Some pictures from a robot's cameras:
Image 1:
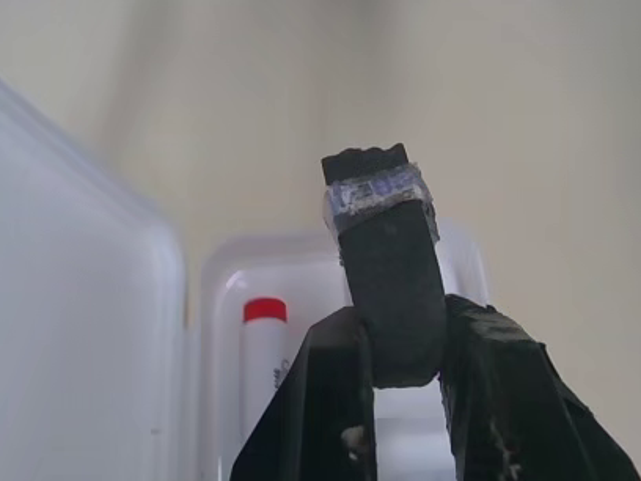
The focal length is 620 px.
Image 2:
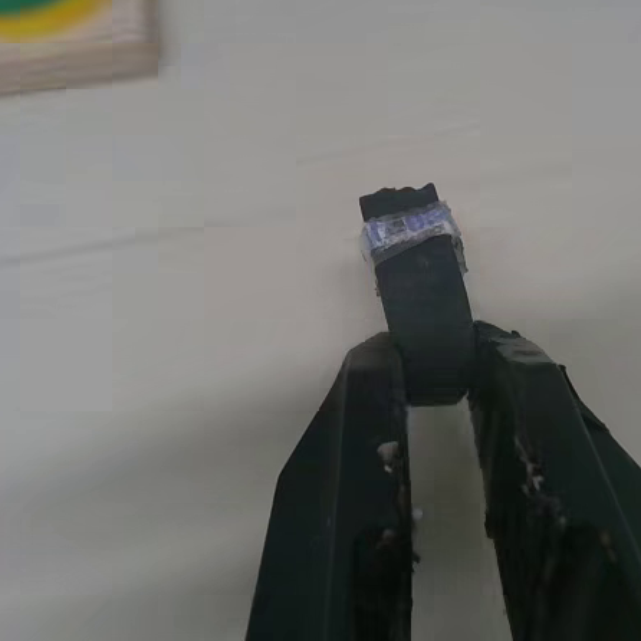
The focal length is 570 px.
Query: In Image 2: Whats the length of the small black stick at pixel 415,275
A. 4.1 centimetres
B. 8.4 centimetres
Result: A. 4.1 centimetres
